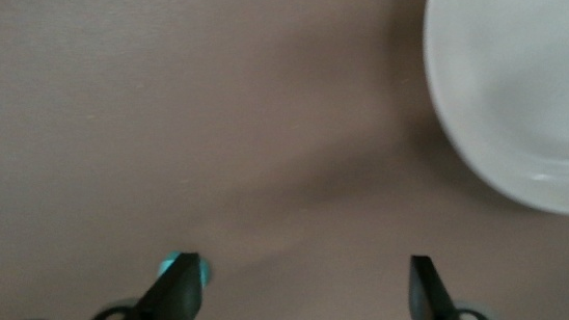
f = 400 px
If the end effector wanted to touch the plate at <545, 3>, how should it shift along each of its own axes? Right 0.118 meters, up 0.115 meters, forward 0.051 meters.
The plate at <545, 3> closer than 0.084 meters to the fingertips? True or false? False.
